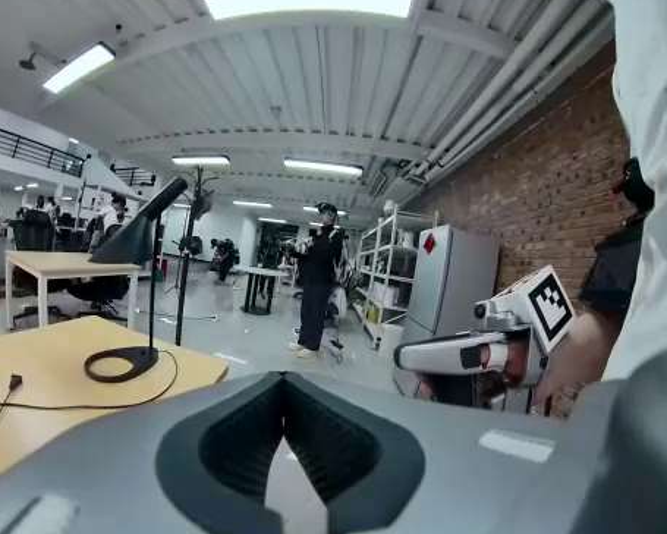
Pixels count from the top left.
Less than 6 m between the lens and the surface at (465, 194)?
Yes.
From where this photo was taken, how far away is the surface at (292, 200), in metres? A rough figure will do. Answer in a sentence.
The z-distance from the camera to the surface at (292, 200) is 4.9 m.
Identify the one closer to the camera: the surface at (160, 113) or the surface at (97, 229). Answer in a sentence.
Between the surface at (160, 113) and the surface at (97, 229), the one that comes first in depth is the surface at (97, 229).
